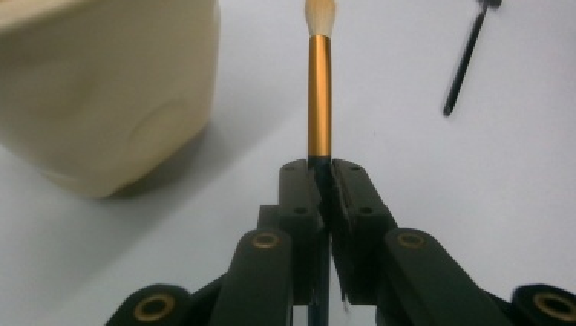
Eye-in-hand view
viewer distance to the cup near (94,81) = 0.09 meters
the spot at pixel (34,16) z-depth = 0.06 meters
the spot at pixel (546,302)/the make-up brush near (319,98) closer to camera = The spot at pixel (546,302)
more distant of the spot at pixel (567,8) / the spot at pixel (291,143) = The spot at pixel (567,8)
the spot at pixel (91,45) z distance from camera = 0.08 meters
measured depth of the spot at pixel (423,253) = 0.07 meters
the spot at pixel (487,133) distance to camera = 0.23 meters
